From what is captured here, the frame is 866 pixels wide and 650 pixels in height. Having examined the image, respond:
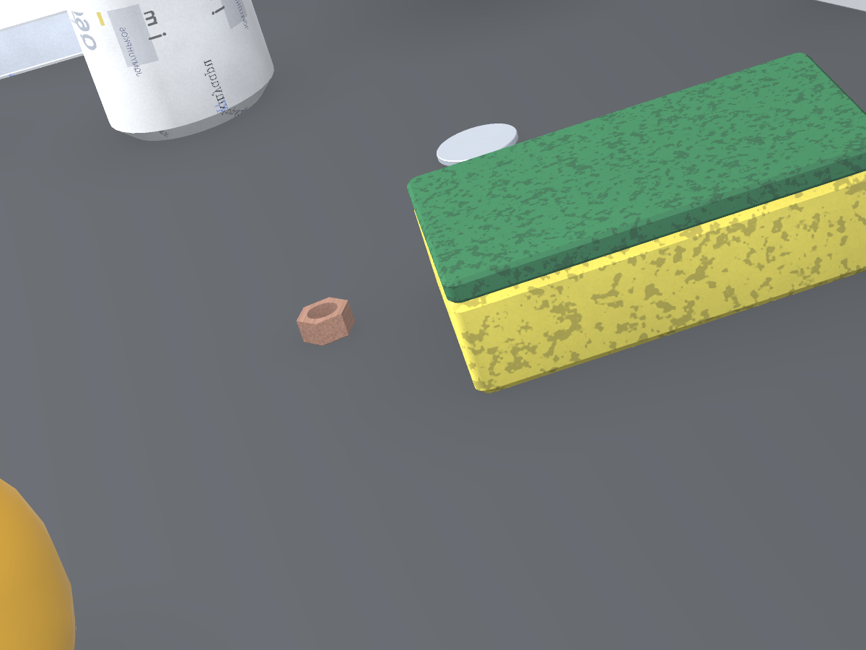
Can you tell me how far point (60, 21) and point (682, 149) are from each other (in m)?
0.397

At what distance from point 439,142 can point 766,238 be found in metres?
0.184

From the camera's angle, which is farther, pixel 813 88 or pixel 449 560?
pixel 813 88

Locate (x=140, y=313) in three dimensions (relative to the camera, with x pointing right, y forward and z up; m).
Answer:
(-0.084, 0.630, 0.003)

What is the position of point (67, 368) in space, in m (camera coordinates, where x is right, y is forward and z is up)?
(-0.102, 0.610, -0.012)

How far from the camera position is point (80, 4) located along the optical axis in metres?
0.734

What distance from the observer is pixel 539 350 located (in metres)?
0.521

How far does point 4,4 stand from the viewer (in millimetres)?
900

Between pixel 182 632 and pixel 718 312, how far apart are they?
0.493 ft

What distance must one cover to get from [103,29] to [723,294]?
0.293m

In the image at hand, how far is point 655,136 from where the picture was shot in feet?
1.815

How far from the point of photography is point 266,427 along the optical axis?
544 mm

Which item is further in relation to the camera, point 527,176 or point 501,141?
point 501,141

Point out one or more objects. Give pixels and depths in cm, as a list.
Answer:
- sponge (647, 220): 51.2 cm
- nut (325, 321): 57.3 cm

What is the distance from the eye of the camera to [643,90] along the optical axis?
0.670 meters

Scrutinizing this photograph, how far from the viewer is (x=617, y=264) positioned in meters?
0.515

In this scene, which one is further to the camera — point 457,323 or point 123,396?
point 123,396

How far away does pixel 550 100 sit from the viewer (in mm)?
686
